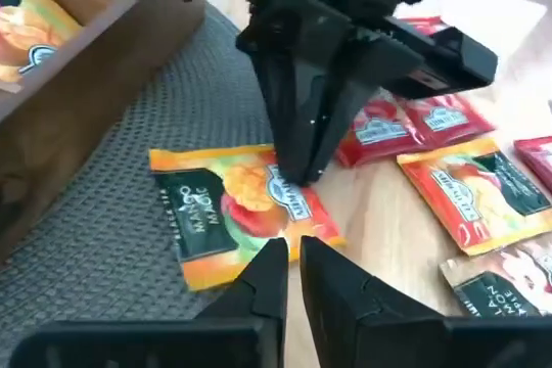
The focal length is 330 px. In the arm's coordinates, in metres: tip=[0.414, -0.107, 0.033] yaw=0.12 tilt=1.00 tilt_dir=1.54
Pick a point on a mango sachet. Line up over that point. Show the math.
Mango sachet: pixel (238, 214)
Where the gripper would land: (267, 279)
Gap right in the image ≈ -0.014 m
Gap up in the image ≈ 0.025 m
Image right, in the arm's axes = (cos(yaw), sin(yaw)) = (cos(0.12), sin(0.12)) = (0.993, 0.120)
Image up, in the arm's axes = (-sin(yaw), cos(yaw)) = (-0.120, 0.993)
Move = gap right × image right + gap up × image up = -0.014 × (0.993, 0.120) + 0.025 × (-0.120, 0.993) = (-0.017, 0.023) m
Target = tip + move = (0.414, -0.107) + (-0.017, 0.023) = (0.397, -0.084) m
Distance to move = √((-0.017)² + 0.023²) = 0.029 m
Already lined up (within 0.02 m)? 0.029 ≥ 0.02, so no
